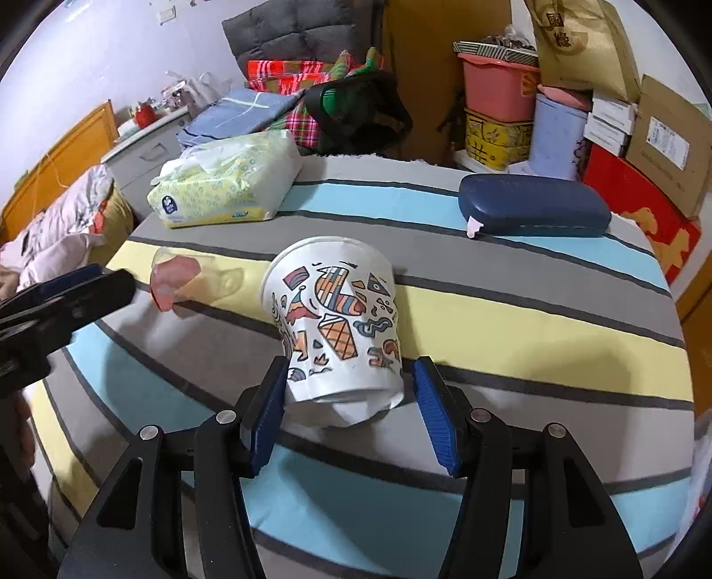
Is it the spot at pixel (255, 513) or the spot at pixel (297, 120) that's closer to the camera? Use a full sentence. Depth-wise, of the spot at pixel (255, 513) and the spot at pixel (297, 120), the nearer is the spot at pixel (255, 513).
Could you estimate how far the spot at pixel (185, 296) is from the camera? [inches] Use a full sentence. From the lens, the spot at pixel (185, 296) is about 6.5 in away.
How far from the spot at pixel (220, 239) is the spot at pixel (346, 290)? [inches] Reply in plain English. Straight-line distance, the spot at pixel (346, 290) to the spot at pixel (220, 239): 5.9 in.
How far does the spot at pixel (475, 433) lie from the point of view of this shot? [inches] Use a full sentence. Measured from the camera, the spot at pixel (475, 433) is 2.7 in away.
The spot at pixel (220, 239) and the spot at pixel (137, 387): which of them is farther from the lens? Use a full sentence. Of the spot at pixel (220, 239) and the spot at pixel (137, 387), the camera is farther from the spot at pixel (220, 239).
What's the distance to the spot at pixel (346, 290) from the camera position? [inches] Use a full sentence. From the lens, the spot at pixel (346, 290) is about 4.6 in away.
